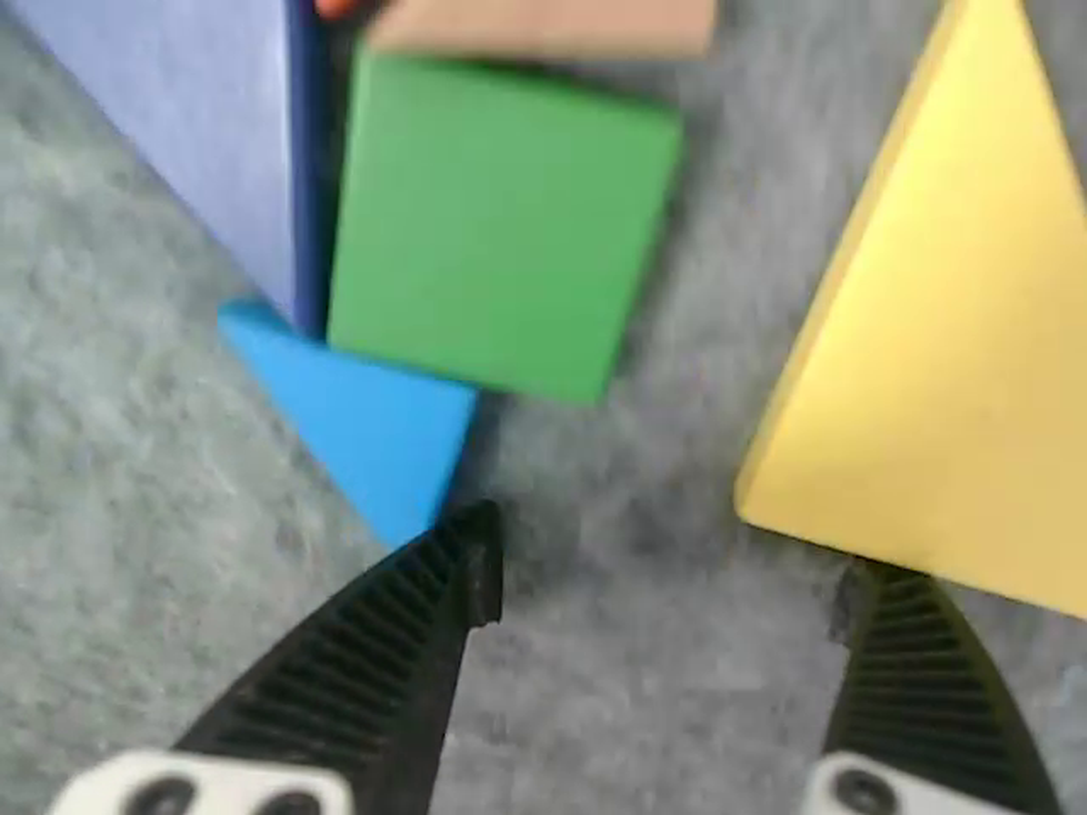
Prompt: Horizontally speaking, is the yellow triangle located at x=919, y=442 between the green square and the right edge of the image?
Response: yes

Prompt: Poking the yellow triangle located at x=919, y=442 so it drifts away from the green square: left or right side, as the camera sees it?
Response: left

